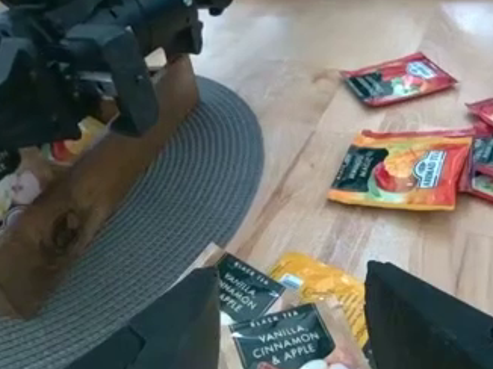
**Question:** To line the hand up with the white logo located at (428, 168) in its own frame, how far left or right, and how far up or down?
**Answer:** 10 cm right and 3 cm down

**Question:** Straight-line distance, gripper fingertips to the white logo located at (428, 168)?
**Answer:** roughly 21 cm

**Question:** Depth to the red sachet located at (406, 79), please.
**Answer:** roughly 40 cm

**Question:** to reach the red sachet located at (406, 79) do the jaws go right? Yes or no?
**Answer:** yes

